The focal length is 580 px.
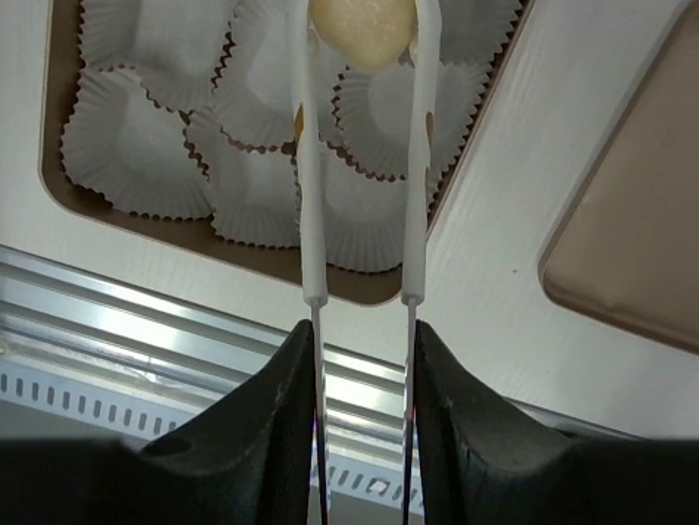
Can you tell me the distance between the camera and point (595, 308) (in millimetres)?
350

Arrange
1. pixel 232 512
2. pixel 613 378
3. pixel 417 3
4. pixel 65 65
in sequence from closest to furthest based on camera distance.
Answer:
pixel 232 512 < pixel 417 3 < pixel 65 65 < pixel 613 378

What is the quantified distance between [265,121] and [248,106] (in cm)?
1.1

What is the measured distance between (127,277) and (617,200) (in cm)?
29.7

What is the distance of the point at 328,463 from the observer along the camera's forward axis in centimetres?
43.0

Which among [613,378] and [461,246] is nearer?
[461,246]

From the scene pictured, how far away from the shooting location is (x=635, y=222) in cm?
32.0

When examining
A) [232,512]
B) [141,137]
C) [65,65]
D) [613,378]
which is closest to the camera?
[232,512]

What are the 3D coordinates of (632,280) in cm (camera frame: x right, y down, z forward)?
(17.0, 1.1, 33.9)

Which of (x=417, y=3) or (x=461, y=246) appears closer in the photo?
(x=417, y=3)

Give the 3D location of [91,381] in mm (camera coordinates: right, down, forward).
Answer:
(-179, 83, 408)

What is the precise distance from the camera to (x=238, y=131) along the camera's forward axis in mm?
283

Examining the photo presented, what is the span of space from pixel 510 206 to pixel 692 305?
0.14m

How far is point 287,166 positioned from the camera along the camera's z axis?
11.37 inches

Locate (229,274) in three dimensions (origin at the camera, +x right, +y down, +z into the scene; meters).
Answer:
(-0.074, 0.007, 0.358)

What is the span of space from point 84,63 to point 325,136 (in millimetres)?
121

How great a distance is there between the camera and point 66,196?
0.924ft

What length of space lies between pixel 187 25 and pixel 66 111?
7.1 centimetres

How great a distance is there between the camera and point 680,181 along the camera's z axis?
30.6 cm

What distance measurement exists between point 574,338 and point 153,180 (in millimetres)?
273

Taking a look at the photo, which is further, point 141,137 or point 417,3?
point 141,137

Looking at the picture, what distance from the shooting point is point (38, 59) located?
0.989 ft

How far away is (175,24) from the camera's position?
0.28m
